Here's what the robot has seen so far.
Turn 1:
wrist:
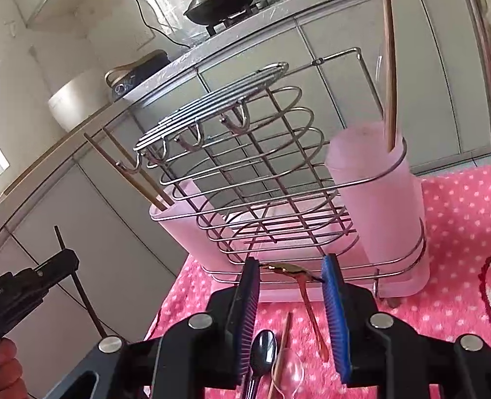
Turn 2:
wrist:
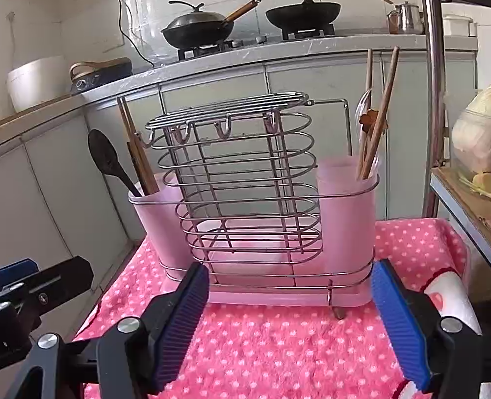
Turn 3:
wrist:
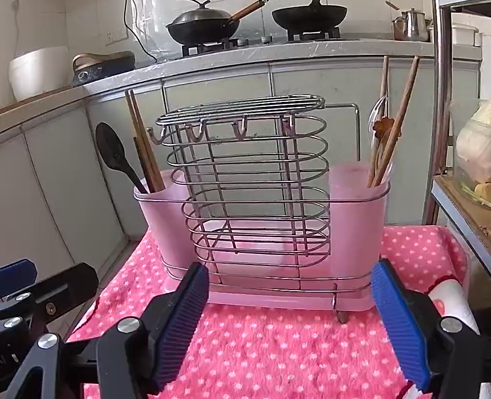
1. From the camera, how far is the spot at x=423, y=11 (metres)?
1.131
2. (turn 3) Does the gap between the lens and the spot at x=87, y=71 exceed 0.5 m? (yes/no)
yes
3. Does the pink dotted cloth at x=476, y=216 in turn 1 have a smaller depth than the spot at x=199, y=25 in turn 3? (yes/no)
yes
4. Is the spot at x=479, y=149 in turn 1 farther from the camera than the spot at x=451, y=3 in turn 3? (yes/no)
yes
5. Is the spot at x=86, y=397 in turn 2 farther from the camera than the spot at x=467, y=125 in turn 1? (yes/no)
no
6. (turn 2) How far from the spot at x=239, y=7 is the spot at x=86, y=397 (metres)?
1.607
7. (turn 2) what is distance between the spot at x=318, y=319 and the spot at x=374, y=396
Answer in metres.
0.119
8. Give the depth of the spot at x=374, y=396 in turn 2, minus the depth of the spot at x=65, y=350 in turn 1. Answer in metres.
-0.505
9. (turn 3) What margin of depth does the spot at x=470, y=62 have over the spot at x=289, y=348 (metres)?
0.472
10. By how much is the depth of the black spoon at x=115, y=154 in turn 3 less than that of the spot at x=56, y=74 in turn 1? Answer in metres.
1.116
